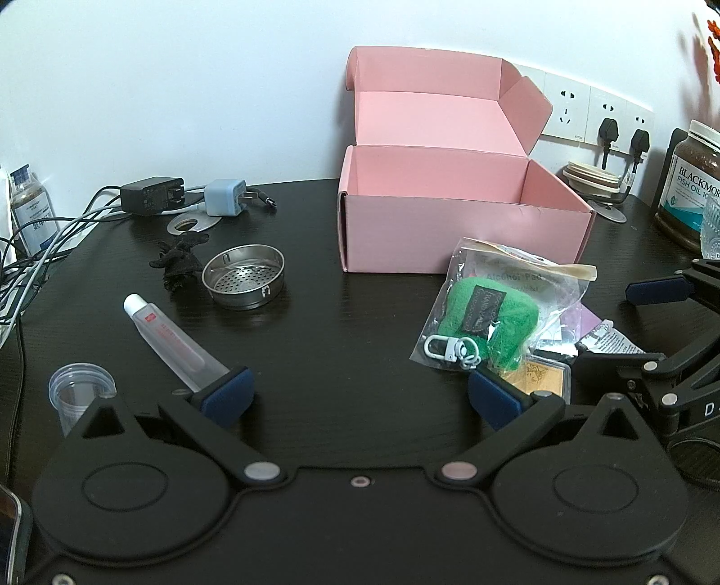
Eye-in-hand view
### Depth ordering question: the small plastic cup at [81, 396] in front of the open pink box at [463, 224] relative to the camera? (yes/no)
Yes.

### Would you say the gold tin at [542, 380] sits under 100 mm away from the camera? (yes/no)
No.

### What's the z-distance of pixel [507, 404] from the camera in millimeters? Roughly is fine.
101

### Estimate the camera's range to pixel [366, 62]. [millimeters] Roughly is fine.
310

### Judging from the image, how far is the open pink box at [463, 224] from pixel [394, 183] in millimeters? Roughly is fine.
120

